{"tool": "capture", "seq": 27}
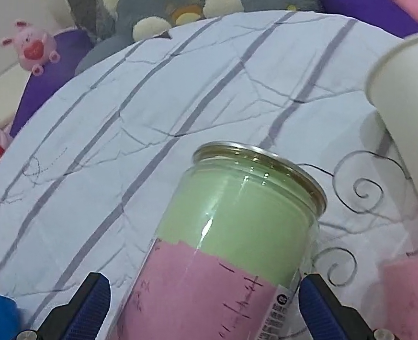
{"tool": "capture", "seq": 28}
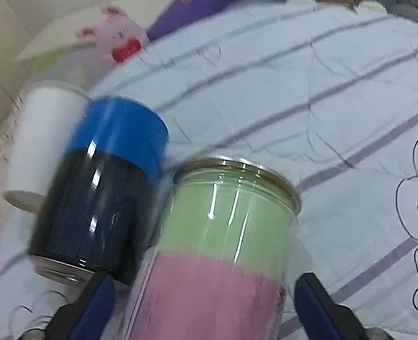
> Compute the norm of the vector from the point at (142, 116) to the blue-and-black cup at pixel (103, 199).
roughly 5.9 cm
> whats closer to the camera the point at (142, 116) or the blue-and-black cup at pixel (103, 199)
the blue-and-black cup at pixel (103, 199)
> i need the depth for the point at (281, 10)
roughly 31.0 cm
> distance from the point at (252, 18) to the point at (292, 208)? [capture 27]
roughly 22.5 cm
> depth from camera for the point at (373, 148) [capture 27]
roughly 16.3 cm
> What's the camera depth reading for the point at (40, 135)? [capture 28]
roughly 18.5 cm
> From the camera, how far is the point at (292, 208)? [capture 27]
roughly 10.6 cm
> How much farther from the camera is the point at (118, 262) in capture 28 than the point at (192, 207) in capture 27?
3.3 cm
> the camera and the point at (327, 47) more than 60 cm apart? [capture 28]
no
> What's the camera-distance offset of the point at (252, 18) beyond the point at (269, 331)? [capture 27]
roughly 16.5 cm
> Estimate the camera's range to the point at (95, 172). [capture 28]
roughly 14.9 cm
